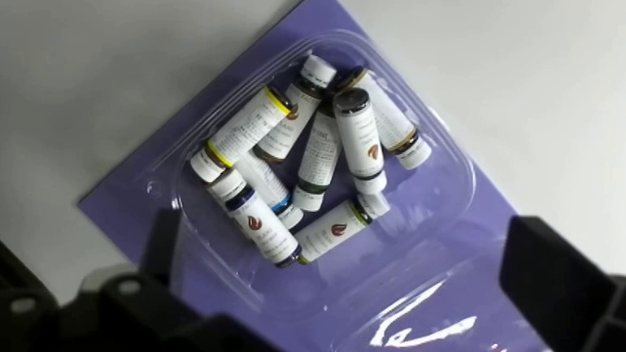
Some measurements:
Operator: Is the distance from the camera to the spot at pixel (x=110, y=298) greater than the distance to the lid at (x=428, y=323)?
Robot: no
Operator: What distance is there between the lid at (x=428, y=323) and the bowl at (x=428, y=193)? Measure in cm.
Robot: That's roughly 11.1 cm.
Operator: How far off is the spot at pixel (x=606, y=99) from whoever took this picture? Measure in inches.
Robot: Close to 16.7 in.
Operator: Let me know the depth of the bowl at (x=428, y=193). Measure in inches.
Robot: I'd say 17.7 in.
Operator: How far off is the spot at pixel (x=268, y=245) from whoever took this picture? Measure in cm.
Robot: Estimated at 42.3 cm.
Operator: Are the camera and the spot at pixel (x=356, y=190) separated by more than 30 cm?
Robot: yes
